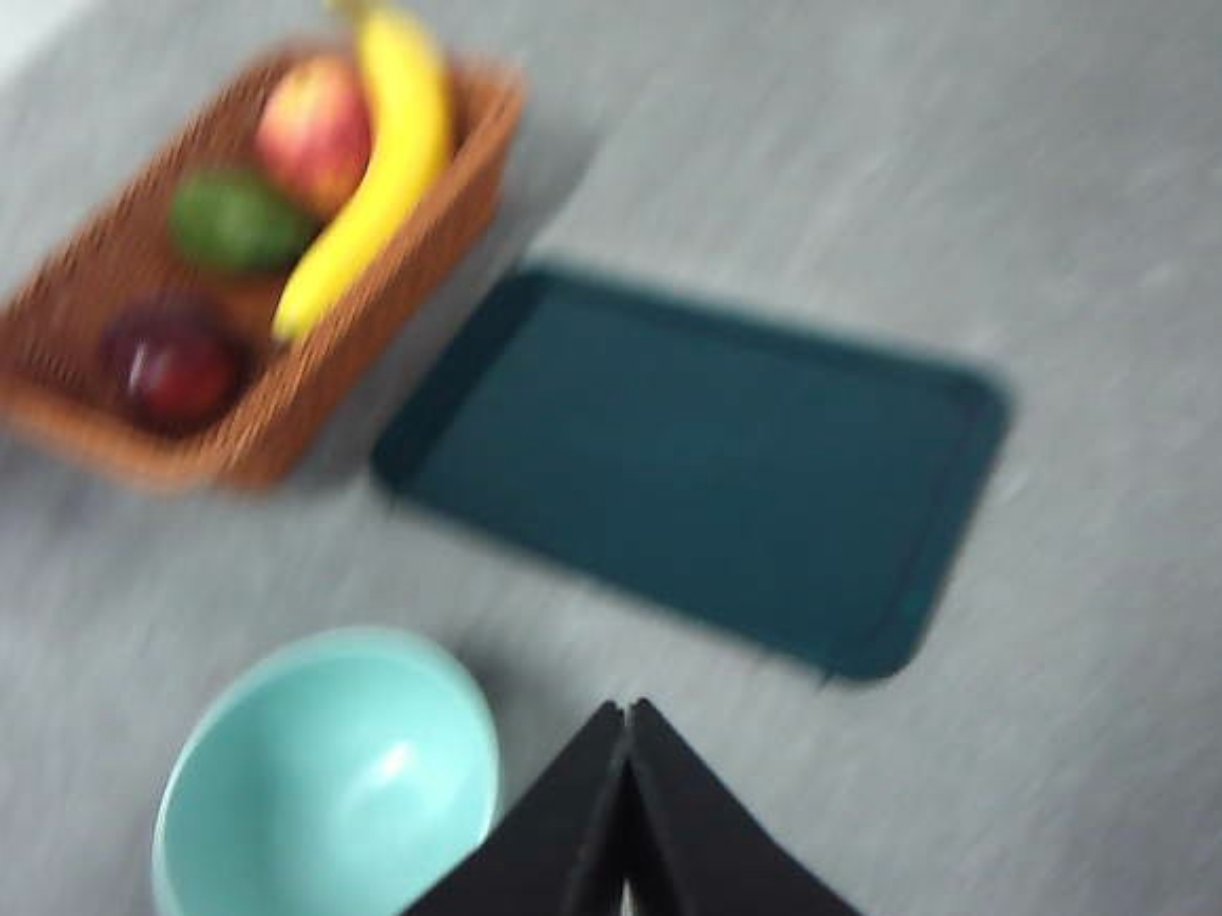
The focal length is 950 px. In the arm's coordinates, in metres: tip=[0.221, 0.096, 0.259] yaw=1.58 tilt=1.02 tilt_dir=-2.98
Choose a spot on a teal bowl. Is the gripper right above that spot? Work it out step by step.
Teal bowl: pixel (332, 786)
Spot straight below the gripper: below the picture
Error right in the picture ≈ -0.170 m
Error up in the picture ≈ 0.085 m
Picture right, in the arm's axes = (cos(yaw), sin(yaw)) = (cos(1.58), sin(1.58)) = (-0.009, 1.000)
Picture up, in the arm's axes = (-sin(yaw), cos(yaw)) = (-1.000, -0.009)
Move = error right × picture right + error up × picture up = -0.170 × (-0.009, 1.000) + 0.085 × (-1.000, -0.009) = (-0.083, -0.171) m
New position = tip + move = (0.221, 0.096) + (-0.083, -0.171) = (0.138, -0.075) m
Length of the move = √((-0.083)² + (-0.171)²) = 0.190 m
Lined up (within 0.02 m)? 0.190 ≥ 0.02, so no
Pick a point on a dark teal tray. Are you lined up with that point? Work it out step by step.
Dark teal tray: pixel (771, 480)
Spot straight below the gripper: below the picture
Error right in the picture ≈ 0.014 m
Error up in the picture ≈ 0.206 m
Picture right, in the arm's axes = (cos(yaw), sin(yaw)) = (cos(1.58), sin(1.58)) = (-0.009, 1.000)
Picture up, in the arm's axes = (-sin(yaw), cos(yaw)) = (-1.000, -0.009)
Move = error right × picture right + error up × picture up = 0.014 × (-0.009, 1.000) + 0.206 × (-1.000, -0.009) = (-0.206, 0.012) m
New position = tip + move = (0.221, 0.096) + (-0.206, 0.012) = (0.015, 0.108) m
Length of the move = √((-0.206)² + 0.012²) = 0.206 m
Lined up (within 0.02 m)? 0.206 ≥ 0.02, so no
